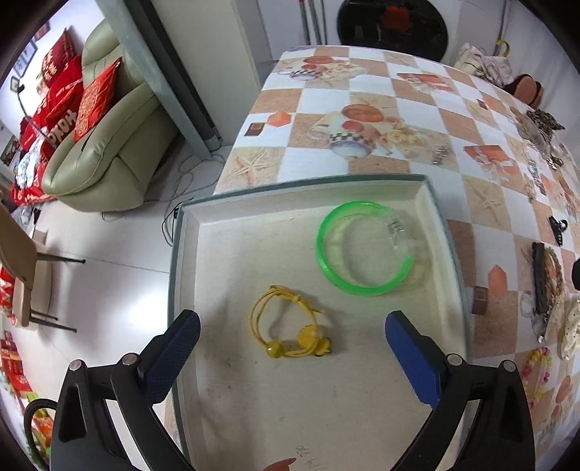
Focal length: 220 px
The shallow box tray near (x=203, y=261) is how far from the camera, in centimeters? It's about 18.8 centimeters away.
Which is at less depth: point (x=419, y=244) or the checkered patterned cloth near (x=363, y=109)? It's point (x=419, y=244).
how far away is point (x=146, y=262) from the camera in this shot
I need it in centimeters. Looks like 86.1 centimeters.
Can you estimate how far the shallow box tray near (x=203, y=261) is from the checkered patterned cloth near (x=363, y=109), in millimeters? roughly 257 millimeters
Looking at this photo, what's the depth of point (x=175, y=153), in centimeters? That's 106.2 centimeters.
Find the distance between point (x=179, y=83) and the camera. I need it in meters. Roughly 0.599 meters from the viewpoint.
